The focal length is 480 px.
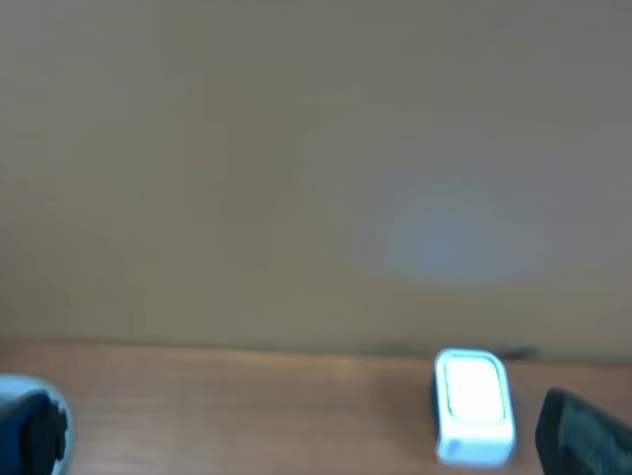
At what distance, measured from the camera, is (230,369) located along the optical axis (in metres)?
0.724

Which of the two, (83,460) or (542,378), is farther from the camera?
(542,378)

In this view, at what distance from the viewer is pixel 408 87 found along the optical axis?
501 mm

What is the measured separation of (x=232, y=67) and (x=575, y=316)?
0.589 metres

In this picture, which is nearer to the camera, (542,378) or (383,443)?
(383,443)

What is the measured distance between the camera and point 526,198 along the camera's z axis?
1.912 feet

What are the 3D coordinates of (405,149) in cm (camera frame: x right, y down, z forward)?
(10.1, -9.9, 54.4)

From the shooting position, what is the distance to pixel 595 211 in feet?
1.941

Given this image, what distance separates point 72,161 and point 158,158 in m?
0.105

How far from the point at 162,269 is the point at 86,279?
0.119m

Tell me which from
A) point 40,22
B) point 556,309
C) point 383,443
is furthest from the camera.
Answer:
point 556,309

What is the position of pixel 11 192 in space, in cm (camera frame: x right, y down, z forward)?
(-38.4, -5.7, 58.5)

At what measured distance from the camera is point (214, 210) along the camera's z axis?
0.600 m

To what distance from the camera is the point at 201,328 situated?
0.736 metres

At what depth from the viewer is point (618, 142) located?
534mm

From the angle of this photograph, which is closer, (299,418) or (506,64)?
(506,64)

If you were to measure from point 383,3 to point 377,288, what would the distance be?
36.8 centimetres

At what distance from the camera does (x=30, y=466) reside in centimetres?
8.2

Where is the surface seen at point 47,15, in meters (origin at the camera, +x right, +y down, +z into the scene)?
(-0.261, -0.216, 0.457)

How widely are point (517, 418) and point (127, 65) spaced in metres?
0.669

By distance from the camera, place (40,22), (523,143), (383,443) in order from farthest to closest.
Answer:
(383,443)
(523,143)
(40,22)

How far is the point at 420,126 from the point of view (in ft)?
1.727

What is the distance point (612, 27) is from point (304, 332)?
21.01 inches
